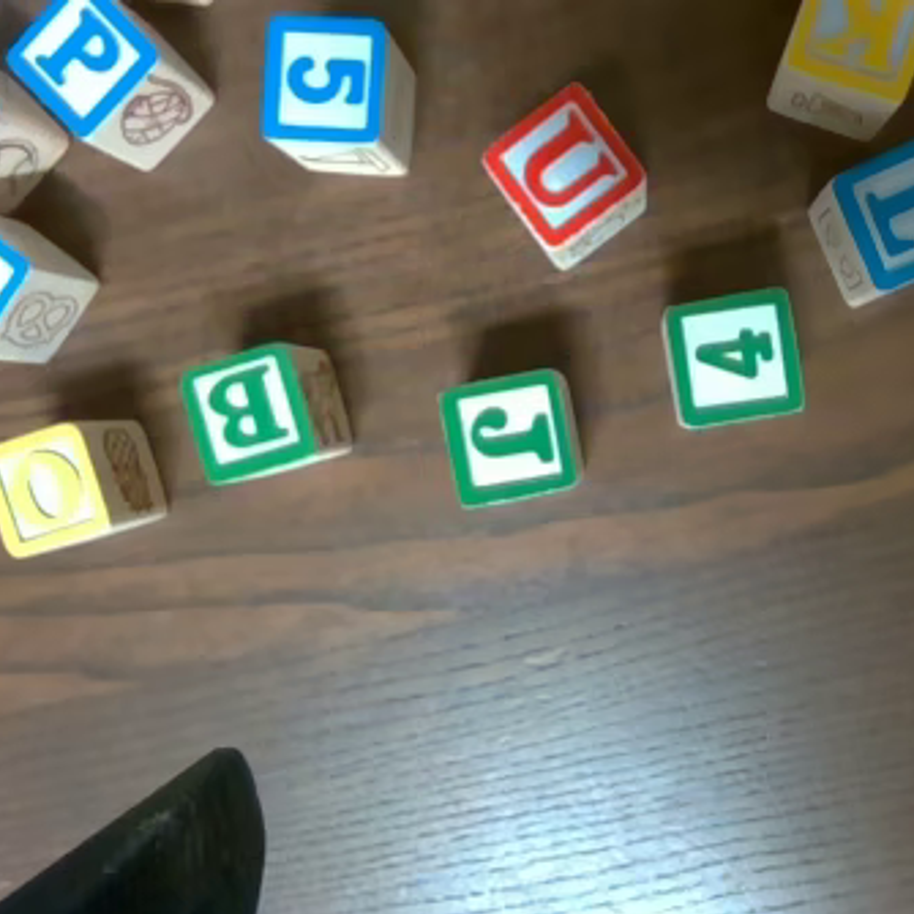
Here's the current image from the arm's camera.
delta to the block near (x=566, y=167) (gripper frame):
0.01 m left, 0.05 m up, 0.15 m forward
TCP to the wooden cube near (x=75, y=478) along tool axis:
0.13 m
L/R of the wooden cube near (x=75, y=478) w.r.t. gripper:
Left
